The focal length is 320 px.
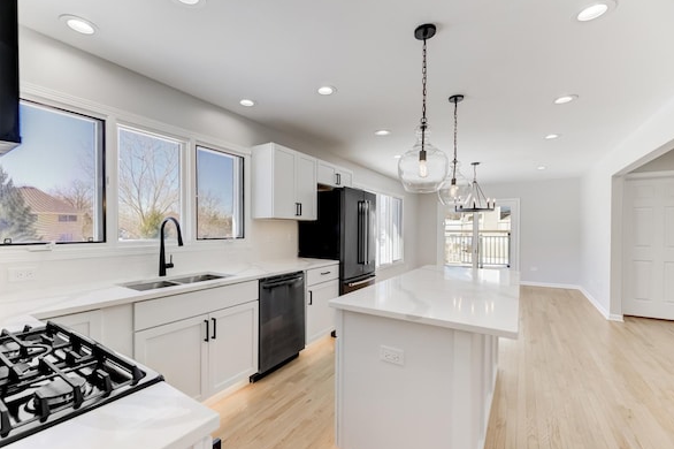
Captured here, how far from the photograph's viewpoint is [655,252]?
182 inches

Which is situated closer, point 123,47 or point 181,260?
point 123,47

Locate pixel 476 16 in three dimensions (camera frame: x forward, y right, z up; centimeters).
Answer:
(184, 78, 116)

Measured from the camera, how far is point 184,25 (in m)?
1.90

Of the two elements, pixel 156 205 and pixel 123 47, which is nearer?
pixel 123 47

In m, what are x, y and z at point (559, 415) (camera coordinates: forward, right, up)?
(2.30, 1.58, -1.36)

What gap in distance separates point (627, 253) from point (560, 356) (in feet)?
8.64

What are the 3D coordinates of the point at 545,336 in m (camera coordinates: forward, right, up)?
(3.93, 2.52, -1.36)

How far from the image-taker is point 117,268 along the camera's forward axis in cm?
232

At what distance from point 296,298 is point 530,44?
266cm

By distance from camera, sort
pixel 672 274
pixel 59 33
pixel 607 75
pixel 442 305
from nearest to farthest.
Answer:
1. pixel 442 305
2. pixel 59 33
3. pixel 607 75
4. pixel 672 274

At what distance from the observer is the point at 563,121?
3.57m

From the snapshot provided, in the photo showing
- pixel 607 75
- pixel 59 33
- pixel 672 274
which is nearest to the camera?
pixel 59 33

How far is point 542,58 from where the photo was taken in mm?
2268

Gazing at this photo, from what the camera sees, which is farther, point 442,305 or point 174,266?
point 174,266

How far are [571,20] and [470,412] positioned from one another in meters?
2.17

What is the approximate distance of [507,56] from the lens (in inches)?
88.9

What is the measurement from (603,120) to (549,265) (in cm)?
473

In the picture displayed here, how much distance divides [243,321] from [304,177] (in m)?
1.77

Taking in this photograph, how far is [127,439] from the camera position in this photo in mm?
564

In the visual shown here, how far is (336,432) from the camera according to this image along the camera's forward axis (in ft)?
5.79

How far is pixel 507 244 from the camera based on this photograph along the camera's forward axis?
25.9ft

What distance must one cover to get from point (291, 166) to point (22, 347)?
111 inches
